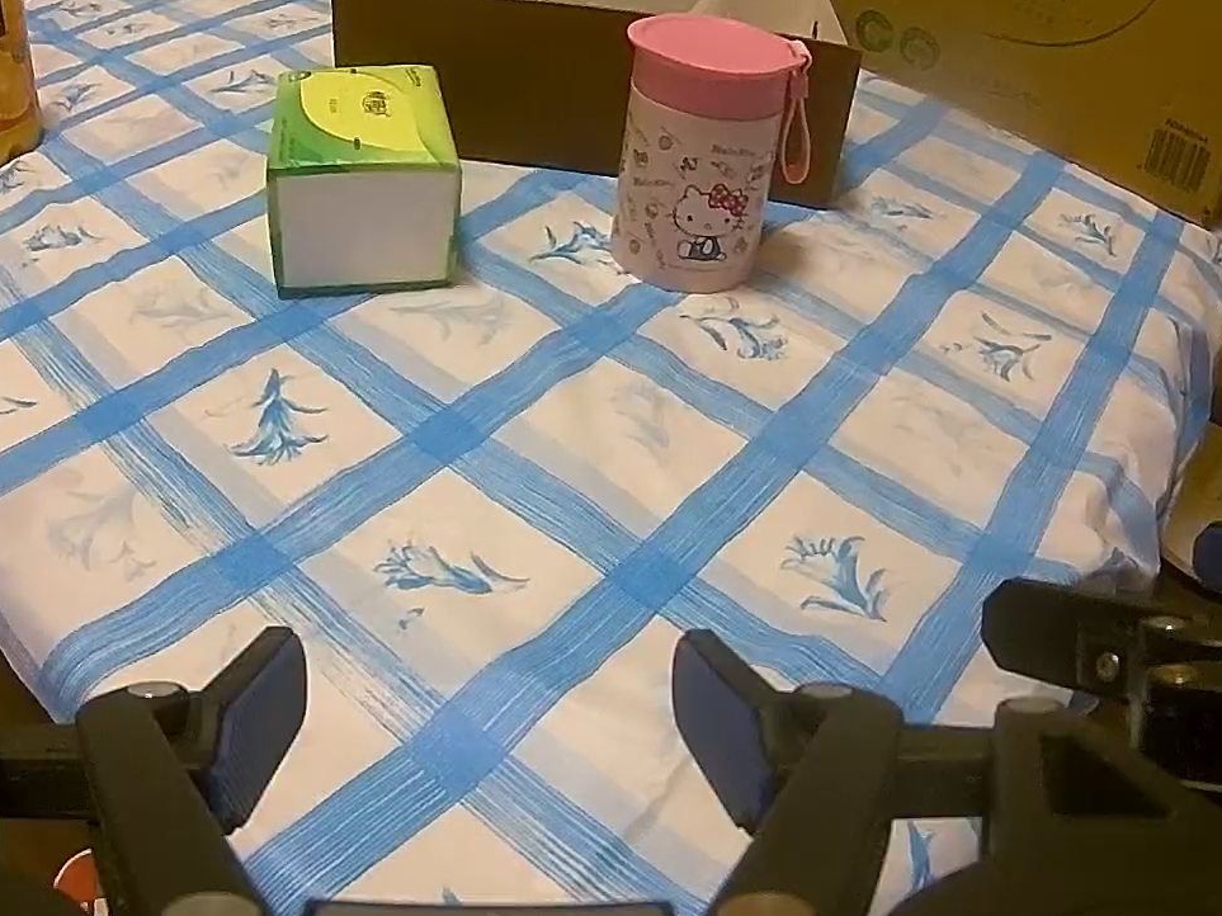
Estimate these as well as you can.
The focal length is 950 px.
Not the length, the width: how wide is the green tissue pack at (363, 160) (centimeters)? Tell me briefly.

Roughly 9.8 cm.

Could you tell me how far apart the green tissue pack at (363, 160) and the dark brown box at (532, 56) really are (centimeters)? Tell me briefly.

Approximately 17.1 cm.

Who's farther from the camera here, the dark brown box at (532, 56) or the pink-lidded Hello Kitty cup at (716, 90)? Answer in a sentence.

The dark brown box is the more distant one.

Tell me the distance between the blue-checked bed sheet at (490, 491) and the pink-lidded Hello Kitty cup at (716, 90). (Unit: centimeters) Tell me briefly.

About 22.9 cm, straight-line.

